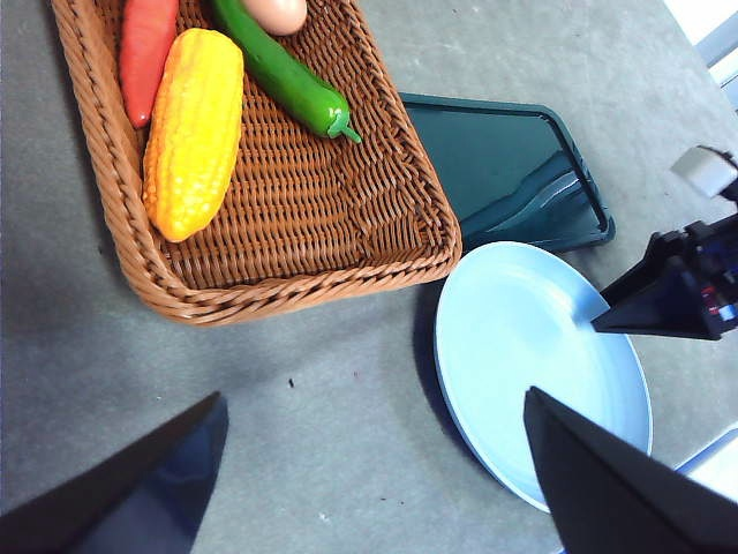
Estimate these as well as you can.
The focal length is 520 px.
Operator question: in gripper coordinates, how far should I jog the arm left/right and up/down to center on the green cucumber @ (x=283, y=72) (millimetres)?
It's 65mm left and 77mm up in the gripper's frame.
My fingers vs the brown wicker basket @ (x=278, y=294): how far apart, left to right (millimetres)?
My estimate is 49mm left.
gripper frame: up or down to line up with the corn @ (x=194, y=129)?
In the gripper's frame, the vertical direction toward the corn @ (x=194, y=129) is up.
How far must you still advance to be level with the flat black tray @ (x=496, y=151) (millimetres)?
Still 406mm.
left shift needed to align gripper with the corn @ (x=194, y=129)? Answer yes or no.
Yes.
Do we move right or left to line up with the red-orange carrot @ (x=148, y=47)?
Going by the photo, left.
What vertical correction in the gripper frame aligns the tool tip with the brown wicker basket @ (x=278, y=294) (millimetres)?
The gripper should go 25mm down.
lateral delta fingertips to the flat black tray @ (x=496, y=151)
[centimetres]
11.2cm right or so.
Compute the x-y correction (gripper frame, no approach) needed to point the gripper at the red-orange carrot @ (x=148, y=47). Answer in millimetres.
You'd move 133mm left and 89mm up.
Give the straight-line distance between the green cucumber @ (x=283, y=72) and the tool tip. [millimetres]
I estimate 293mm.
